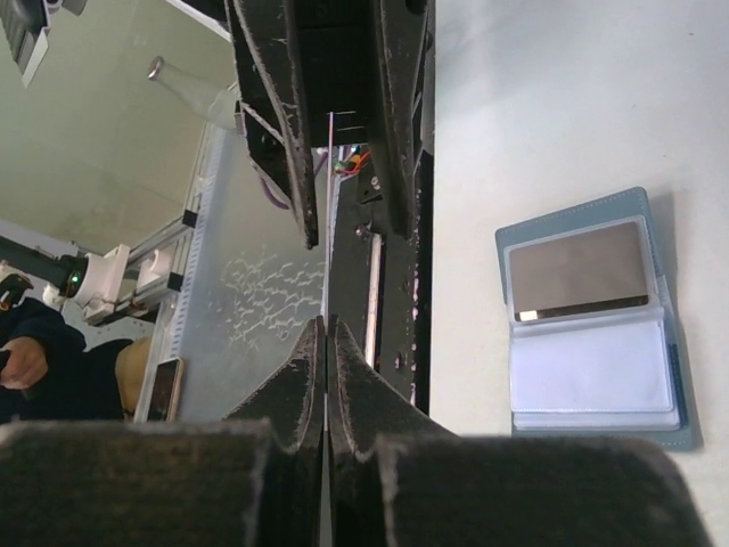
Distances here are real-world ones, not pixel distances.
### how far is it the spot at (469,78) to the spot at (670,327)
30.8cm

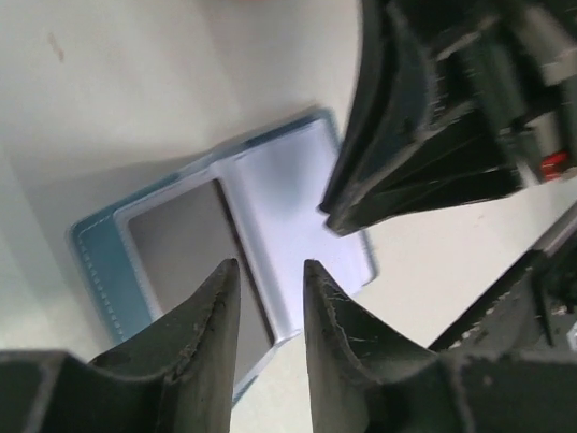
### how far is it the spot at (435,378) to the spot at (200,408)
4.4cm

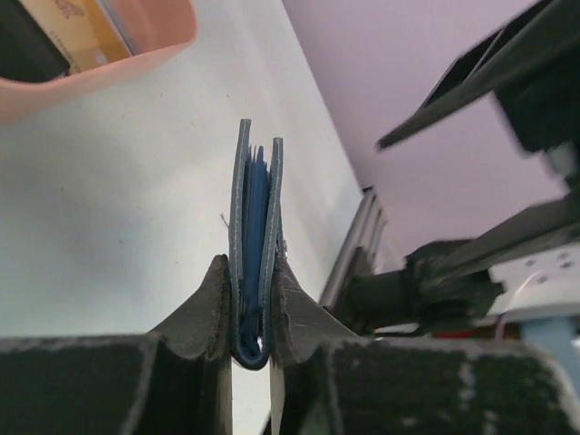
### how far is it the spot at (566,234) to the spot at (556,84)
7.2cm

